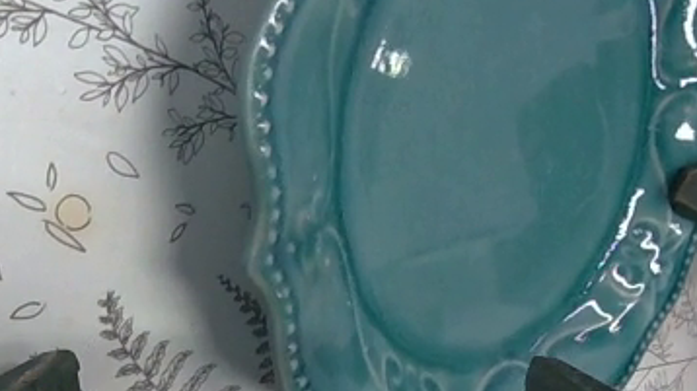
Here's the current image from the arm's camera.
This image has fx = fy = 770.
**How far forward must the end effector still travel before its fingertips come level with the teal plate at pixel x=493, y=61?**
10.3cm.

**Is the teal plate at pixel x=493, y=61 located at the right of the gripper, in this picture?**
Yes.

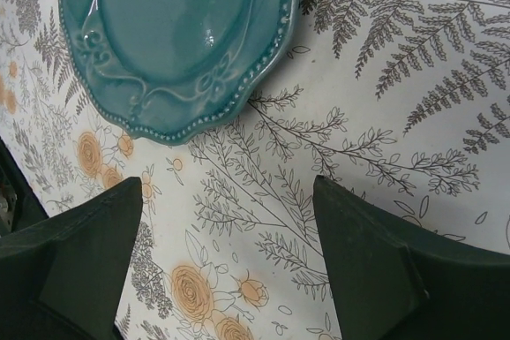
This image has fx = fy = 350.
**How far forward must the end effector still travel before its fingertips come level with the teal plate at pixel x=178, y=12?**
10.5cm.

**Is the teal plate at pixel x=178, y=12 located at the right of the gripper, in this picture?**
No.

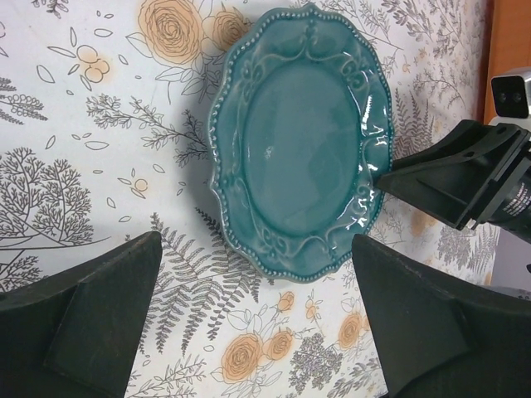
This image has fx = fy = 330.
**How far forward must the end effector still travel before its fingertips come level with the teal plate at pixel x=301, y=124?**
12.5cm.

**Is the teal plate at pixel x=301, y=124 located at the right of the gripper, in this picture?**
Yes.

